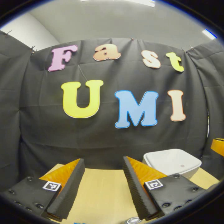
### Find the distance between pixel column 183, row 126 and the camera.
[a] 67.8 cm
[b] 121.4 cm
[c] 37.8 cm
[a] 67.8 cm

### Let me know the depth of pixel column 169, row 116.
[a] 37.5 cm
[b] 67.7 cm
[b] 67.7 cm

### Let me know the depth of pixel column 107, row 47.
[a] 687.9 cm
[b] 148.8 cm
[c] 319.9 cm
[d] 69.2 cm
[d] 69.2 cm

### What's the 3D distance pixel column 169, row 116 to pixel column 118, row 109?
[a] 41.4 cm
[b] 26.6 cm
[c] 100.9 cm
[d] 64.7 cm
[a] 41.4 cm

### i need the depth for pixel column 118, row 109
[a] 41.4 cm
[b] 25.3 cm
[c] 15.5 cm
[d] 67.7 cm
[d] 67.7 cm

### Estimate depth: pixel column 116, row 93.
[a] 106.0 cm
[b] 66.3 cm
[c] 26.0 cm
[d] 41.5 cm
[b] 66.3 cm

